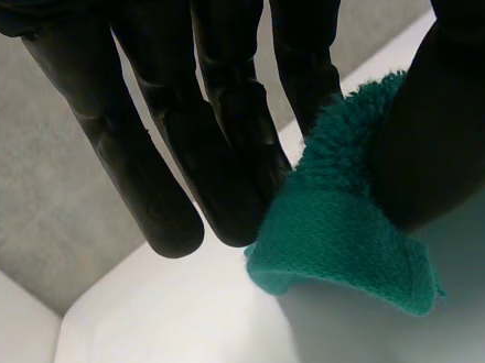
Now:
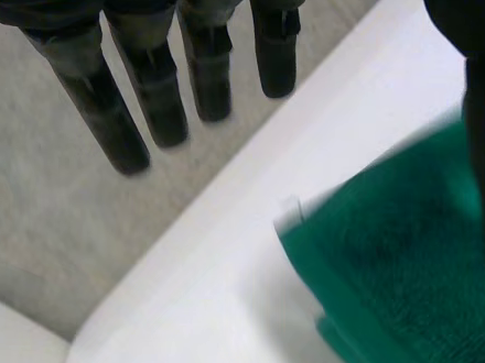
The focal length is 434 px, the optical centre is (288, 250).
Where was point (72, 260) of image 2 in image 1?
[73, 252]
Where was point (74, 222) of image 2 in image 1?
[80, 221]
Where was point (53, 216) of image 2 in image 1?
[64, 214]
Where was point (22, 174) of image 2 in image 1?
[44, 176]
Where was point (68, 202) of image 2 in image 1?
[79, 204]
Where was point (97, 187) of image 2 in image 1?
[105, 194]
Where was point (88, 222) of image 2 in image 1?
[92, 223]
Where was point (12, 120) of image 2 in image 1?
[44, 132]
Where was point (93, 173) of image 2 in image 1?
[103, 182]
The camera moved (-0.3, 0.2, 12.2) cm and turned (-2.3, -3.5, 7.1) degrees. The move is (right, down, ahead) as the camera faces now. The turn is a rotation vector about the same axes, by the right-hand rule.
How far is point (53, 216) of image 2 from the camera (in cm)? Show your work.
Same point in image 1: (64, 214)
Lens distortion: small
Without the rotation = (64, 214) rotated by (2.3, 3.5, -7.1) degrees = (92, 223)
Parallax in x = 92 - 53 = 39 px
Pixels from centre = 92 - 288 = -196 px
Depth = (focal length * move right - pixels from centre * move ahead) / parallax = (434 * (-0.3) - (-196) * 12.2) / 39 = (-130.2 - (-2391.2)) / 39 = 2261 / 39 = 58.0 cm
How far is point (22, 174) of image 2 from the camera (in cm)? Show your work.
Same point in image 1: (44, 176)
Lens distortion: small
Without the rotation = (44, 176) rotated by (2.3, 3.5, -7.1) degrees = (68, 189)
Parallax in x = 68 - 22 = 46 px
Pixels from centre = 68 - 288 = -220 px
Depth = (focal length * move right - pixels from centre * move ahead) / parallax = (434 * (-0.3) - (-220) * 12.2) / 46 = (-130.2 - (-2684)) / 46 = 2553.8 / 46 = 55.5 cm
